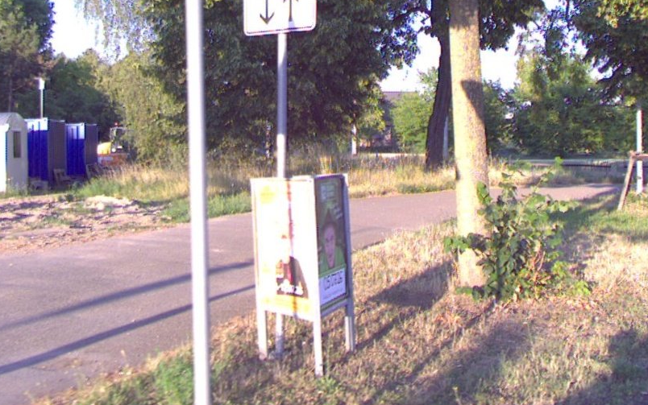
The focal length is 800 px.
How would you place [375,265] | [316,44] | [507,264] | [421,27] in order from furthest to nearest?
[316,44]
[421,27]
[375,265]
[507,264]

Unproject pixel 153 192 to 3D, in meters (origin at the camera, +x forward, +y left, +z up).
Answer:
(19.27, 4.14, 0.23)

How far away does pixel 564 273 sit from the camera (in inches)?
320

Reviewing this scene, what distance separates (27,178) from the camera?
26.1 m

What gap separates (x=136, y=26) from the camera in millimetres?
24396

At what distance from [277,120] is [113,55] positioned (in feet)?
25.5

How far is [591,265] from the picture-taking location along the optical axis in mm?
9416

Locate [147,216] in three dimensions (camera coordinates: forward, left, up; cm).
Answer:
(1440, 321, -24)

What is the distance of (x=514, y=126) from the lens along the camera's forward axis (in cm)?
7279

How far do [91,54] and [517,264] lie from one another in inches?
882

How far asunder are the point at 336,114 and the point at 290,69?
189 centimetres

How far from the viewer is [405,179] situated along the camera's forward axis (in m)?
22.9

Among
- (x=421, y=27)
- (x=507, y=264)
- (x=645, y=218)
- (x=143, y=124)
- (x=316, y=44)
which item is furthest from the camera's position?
(x=143, y=124)

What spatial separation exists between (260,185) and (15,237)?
30.0 ft

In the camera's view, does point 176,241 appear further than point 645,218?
No

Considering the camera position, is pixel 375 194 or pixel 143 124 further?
pixel 143 124

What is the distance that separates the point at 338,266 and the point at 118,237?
3.99 meters

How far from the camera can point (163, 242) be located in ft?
36.4

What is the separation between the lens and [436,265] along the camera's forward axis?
9267 mm

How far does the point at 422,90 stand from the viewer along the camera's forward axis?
244 feet

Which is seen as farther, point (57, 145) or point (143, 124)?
point (57, 145)

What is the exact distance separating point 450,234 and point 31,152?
23869mm

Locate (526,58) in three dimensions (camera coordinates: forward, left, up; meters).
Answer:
(30.41, -7.66, 5.28)
